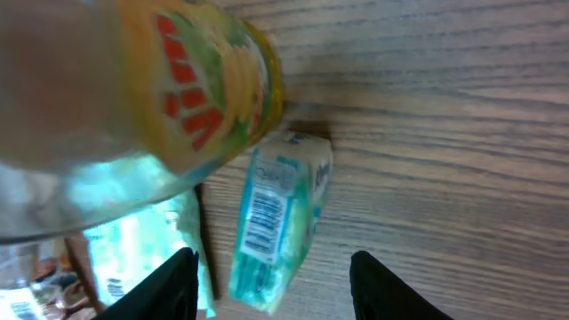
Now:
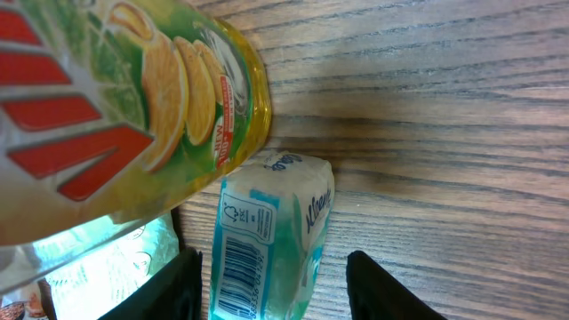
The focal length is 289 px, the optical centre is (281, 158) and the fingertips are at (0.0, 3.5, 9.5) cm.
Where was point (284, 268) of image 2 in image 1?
[298, 215]
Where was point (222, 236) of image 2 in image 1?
[251, 191]
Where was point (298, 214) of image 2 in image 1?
[310, 175]
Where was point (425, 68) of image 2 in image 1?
[407, 70]
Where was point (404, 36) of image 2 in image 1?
[392, 43]
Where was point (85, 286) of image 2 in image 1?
[119, 242]
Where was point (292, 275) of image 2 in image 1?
[303, 221]
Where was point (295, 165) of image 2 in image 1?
[305, 141]
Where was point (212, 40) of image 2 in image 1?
[248, 43]
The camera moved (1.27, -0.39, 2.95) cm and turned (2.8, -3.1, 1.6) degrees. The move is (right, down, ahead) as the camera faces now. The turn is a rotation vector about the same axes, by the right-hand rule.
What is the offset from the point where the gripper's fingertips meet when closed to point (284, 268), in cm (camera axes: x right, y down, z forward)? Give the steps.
In image 1: (298, 215)
Lens distortion: small
Corrected for the turn = (298, 215) rotated by (-2.8, 3.1, -1.6) degrees = (316, 229)
Shift in y = 229 - 268 = -39 px
Pixels from centre = 229 - 158 = 71 px
Depth = (focal length · move down - pixels from centre · move ahead) / shift = (289 · (-0.39) - 71 · 2.95) / (-39) = (-112.71 - 209.45) / (-39) = -322.16 / (-39) = 8.3 cm
Right of the camera = (x - centre x) · depth / focal length = (284 - 281) · 8.3 / 289 = 0.1 cm
Down from the camera = (y - centre y) · depth / focal length = (268 - 158) · 8.3 / 289 = 3.2 cm
Offset = (right, down, depth) - fingertips = (0.1, 3.2, 8.3) - (0.0, 3.5, 9.5) = (0.1, -0.3, -1.2) cm
Between the fingers? yes
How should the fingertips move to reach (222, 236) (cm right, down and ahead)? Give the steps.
In image 1: (251, 191)
Lens distortion: small
Corrected for the turn = (251, 191) rotated by (-2.8, 3.1, -1.6) degrees = (268, 206)
Shift in x = 268 - 222 = 46 px
Pixels from centre = 268 - 281 = -13 px
Depth = (focal length · move right - pixels from centre · move ahead) / shift = (289 · 1.27 - (-13) · 2.95) / 46 = (367.03 - (-38.35)) / 46 = 405.38 / 46 = 8.8 cm
Right of the camera = (x - centre x) · depth / focal length = (222 - 281) · 8.8 / 289 = -1.8 cm
Down from the camera = (y - centre y) · depth / focal length = (236 - 158) · 8.8 / 289 = 2.4 cm
Offset = (right, down, depth) - fingertips = (-1.8, 2.4, 8.8) - (0.0, 3.5, 9.5) = (-1.8, -1.1, -0.7) cm
Between the fingers? maybe
